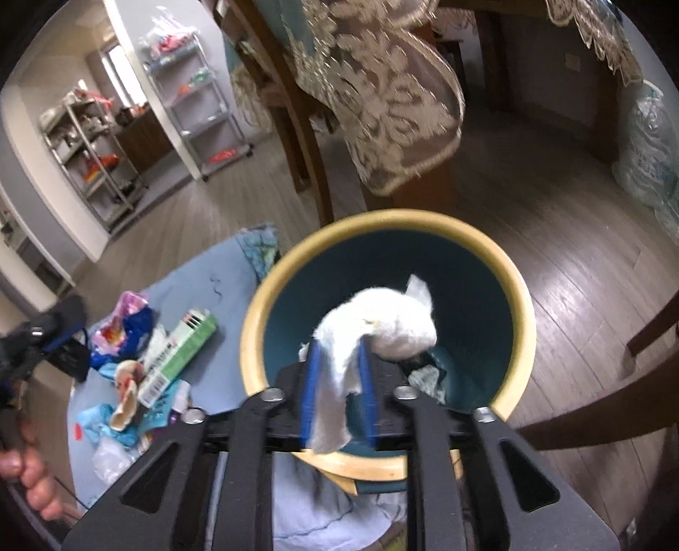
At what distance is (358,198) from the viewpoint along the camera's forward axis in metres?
0.774

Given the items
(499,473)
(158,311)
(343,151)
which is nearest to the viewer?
(499,473)

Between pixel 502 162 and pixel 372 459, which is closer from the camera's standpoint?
pixel 372 459

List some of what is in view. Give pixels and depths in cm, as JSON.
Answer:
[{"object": "green box", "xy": [183, 346], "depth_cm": 23.4}, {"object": "crumpled white tissue", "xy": [382, 326], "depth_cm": 11.7}, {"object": "bin", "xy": [520, 297], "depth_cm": 17.8}]

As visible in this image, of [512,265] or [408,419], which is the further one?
[512,265]

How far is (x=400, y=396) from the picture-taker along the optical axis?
0.075 metres

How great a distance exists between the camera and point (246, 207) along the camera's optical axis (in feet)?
3.079

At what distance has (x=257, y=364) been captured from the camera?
212 millimetres

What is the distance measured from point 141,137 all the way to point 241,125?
7.458 feet

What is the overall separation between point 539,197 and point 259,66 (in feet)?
2.957

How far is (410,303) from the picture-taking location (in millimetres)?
132

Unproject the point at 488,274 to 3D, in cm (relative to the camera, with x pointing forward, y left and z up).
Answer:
(22.0, -14.1, 0.5)

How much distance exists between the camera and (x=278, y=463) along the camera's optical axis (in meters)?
0.176

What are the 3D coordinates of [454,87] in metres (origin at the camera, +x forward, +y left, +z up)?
(0.152, -0.091, 0.154)

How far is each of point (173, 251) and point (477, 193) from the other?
113.1 centimetres

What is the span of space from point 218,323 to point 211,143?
151.1 cm

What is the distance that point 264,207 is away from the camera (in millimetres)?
894

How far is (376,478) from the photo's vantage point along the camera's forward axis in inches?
5.14
